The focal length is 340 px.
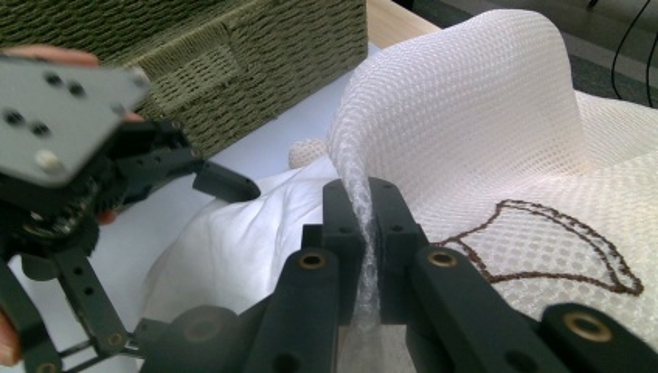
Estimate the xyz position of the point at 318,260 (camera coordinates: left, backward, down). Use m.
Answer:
(0.002, -0.072, 0.016)

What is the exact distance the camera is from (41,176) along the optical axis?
107 millimetres

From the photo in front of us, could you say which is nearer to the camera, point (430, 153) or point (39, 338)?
point (39, 338)

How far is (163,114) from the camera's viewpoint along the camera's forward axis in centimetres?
29.5

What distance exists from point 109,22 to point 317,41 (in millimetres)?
296

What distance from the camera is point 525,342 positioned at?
0.162 feet

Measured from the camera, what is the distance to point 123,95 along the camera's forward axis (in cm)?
13.6

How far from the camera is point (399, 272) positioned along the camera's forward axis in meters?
0.079

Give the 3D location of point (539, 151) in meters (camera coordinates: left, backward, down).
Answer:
(-0.134, -0.213, -0.022)

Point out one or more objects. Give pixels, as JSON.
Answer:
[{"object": "cloth", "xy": [241, 233]}]

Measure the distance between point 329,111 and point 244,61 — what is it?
0.103 m

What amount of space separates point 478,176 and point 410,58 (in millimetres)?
81

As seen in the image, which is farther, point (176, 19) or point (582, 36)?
point (582, 36)

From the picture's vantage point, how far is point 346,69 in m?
0.387

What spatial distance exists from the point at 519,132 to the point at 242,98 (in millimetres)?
243

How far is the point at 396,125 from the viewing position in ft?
0.542

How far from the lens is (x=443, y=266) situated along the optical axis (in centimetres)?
6.9
